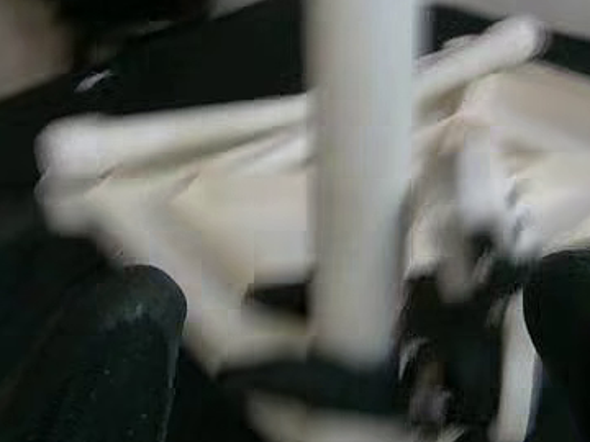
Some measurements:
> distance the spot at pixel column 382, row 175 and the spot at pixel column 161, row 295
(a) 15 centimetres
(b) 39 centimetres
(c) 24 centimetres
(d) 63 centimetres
a
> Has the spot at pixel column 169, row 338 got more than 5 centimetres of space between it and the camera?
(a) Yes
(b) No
a
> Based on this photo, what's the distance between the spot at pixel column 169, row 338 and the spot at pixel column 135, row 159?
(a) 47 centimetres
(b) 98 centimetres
a
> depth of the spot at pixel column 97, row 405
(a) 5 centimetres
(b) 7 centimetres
b
